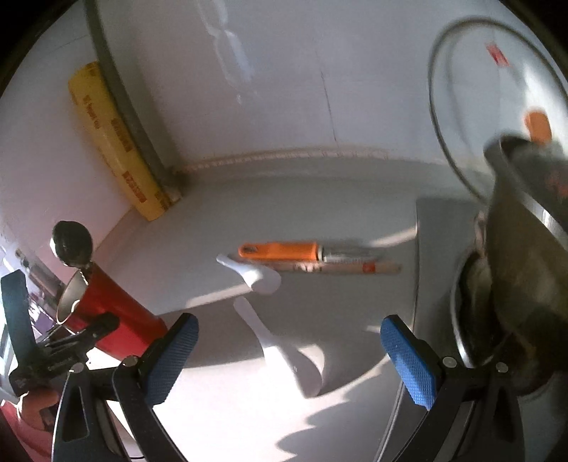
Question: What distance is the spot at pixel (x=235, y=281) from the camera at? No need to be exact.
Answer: ~29 cm

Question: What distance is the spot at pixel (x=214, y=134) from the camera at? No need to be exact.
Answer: ~44 cm

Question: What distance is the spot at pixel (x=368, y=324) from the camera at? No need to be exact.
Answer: ~21 cm

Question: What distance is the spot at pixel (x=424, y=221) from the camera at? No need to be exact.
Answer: ~27 cm

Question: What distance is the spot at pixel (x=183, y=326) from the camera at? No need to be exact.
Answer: ~9 cm

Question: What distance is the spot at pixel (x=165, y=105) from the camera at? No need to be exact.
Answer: ~41 cm

